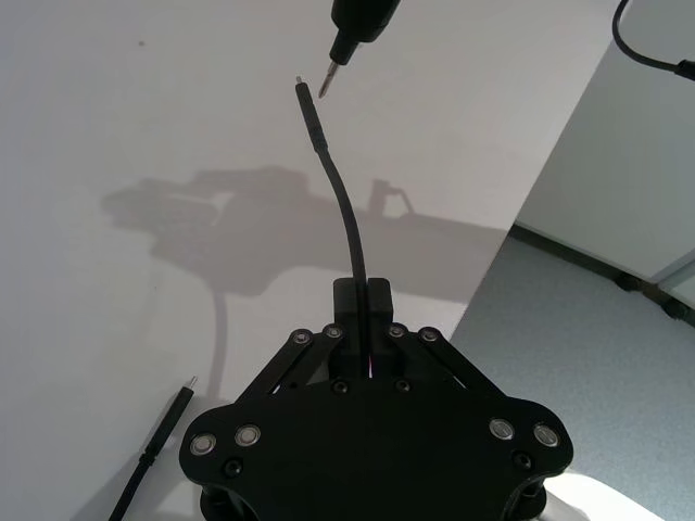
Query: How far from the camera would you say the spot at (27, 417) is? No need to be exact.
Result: 20 centimeters
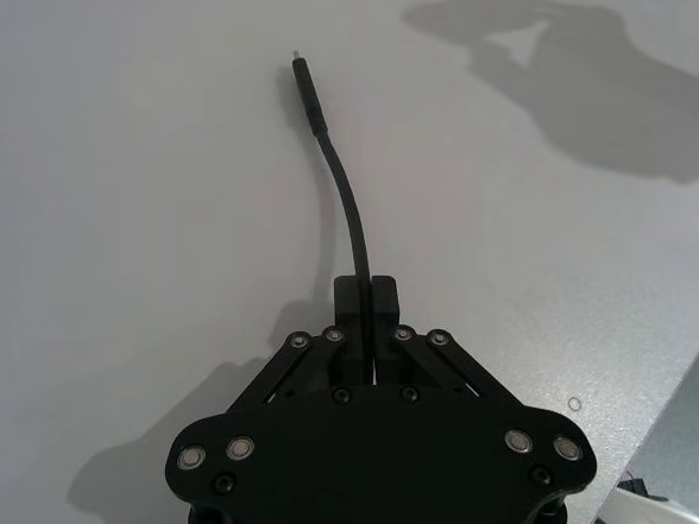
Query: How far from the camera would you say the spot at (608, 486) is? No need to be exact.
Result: 16 centimeters
